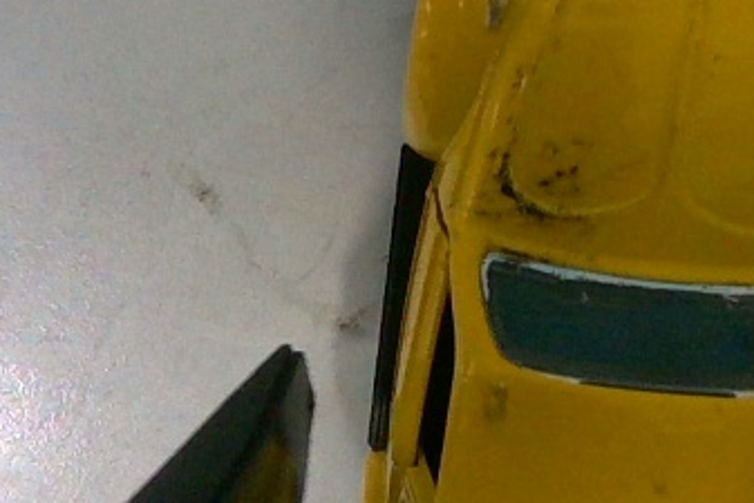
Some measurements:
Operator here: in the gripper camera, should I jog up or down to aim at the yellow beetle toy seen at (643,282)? Up
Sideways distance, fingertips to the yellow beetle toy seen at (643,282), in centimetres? Right 0.8 cm
